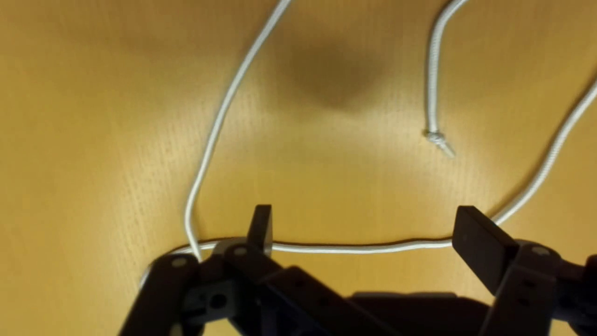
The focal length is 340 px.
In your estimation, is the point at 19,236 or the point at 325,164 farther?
the point at 19,236

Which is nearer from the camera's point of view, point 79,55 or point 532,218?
point 79,55

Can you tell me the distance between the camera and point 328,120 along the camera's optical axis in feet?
0.90

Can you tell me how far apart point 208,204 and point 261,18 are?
16.0 cm

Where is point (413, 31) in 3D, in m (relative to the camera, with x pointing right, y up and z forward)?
(0.082, 0.101, 0.248)

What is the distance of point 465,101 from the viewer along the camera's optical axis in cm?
26.9

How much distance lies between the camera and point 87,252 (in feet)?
1.05

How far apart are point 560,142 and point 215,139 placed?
281 mm

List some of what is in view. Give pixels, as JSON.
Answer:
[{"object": "loose rope", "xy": [363, 249]}]

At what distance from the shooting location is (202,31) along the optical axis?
0.809ft

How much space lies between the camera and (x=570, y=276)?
111 mm

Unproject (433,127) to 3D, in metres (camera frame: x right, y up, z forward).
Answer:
(0.107, 0.034, 0.276)

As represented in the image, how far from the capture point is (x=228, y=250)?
115mm

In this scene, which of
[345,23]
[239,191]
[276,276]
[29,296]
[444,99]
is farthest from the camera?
[29,296]

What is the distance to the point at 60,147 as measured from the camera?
0.28m

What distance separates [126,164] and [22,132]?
0.269ft

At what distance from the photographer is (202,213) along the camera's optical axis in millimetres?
305

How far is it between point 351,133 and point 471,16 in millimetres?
119
